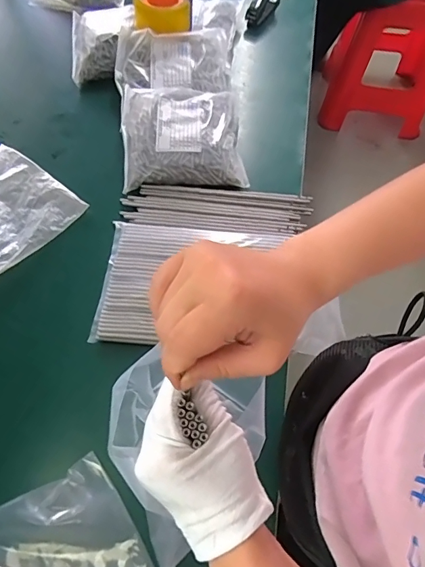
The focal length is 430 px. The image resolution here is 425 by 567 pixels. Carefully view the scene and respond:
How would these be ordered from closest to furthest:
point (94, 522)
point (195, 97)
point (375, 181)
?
1. point (94, 522)
2. point (195, 97)
3. point (375, 181)

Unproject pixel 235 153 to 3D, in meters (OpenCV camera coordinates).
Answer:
(0.035, -0.202, 0.677)

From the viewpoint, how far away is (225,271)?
0.765 ft

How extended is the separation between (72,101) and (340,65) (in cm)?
119.4

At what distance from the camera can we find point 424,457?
0.285 m

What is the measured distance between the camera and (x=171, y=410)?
0.273m

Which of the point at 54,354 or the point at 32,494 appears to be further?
the point at 54,354

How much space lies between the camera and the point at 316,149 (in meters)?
1.621

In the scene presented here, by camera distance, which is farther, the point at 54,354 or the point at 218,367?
the point at 54,354

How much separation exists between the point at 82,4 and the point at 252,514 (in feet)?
3.109

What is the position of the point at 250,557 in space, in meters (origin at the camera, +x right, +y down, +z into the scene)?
(0.023, 0.167, 0.258)

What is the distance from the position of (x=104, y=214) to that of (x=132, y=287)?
0.139 m

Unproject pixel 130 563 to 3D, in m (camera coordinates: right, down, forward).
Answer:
(-0.085, 0.289, 0.435)

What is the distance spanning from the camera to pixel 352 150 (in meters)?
1.607

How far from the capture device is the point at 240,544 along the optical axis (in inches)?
10.25

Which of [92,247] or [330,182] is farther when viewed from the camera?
[330,182]

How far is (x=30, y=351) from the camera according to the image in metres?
0.546

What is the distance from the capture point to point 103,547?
0.444 meters

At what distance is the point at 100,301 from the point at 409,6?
1376 millimetres

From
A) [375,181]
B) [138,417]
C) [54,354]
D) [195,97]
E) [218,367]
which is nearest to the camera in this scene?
[218,367]

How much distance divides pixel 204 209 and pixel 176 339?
43.5 centimetres

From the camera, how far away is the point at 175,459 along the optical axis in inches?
10.22

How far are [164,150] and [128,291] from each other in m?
0.228
